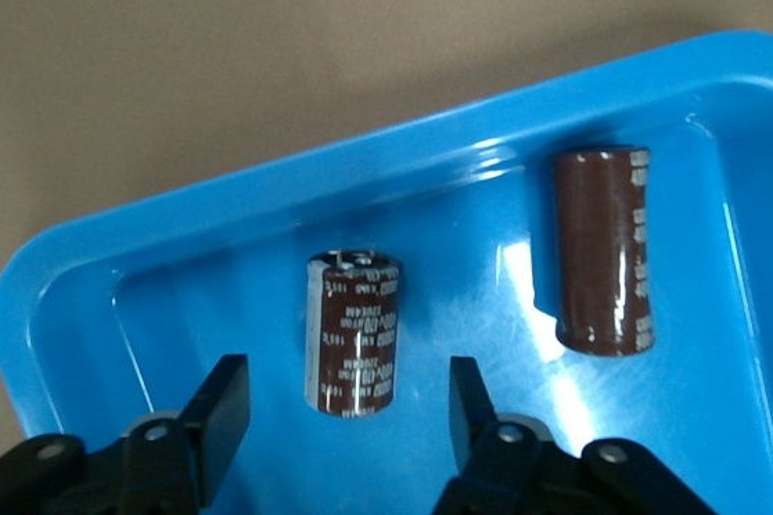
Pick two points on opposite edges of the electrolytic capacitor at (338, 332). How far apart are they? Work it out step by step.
Real span ≈ 2.7 cm
Edge pixels: (306, 332), (396, 334)
Span in pixels = √((396 − 306)² + (334 − 332)²) = 90 px
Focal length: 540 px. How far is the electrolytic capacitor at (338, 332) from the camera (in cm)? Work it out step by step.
Depth = focal length × real span ÷ span in pixels = 540 × 2.7 ÷ 90 = 16.2 cm
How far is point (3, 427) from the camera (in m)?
0.20
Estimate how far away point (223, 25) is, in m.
0.18
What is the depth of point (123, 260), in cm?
16.8
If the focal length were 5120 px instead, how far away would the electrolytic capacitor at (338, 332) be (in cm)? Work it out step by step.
Depth = focal length × real span ÷ span in pixels = 5120 × 2.7 ÷ 90 = 153.6 cm
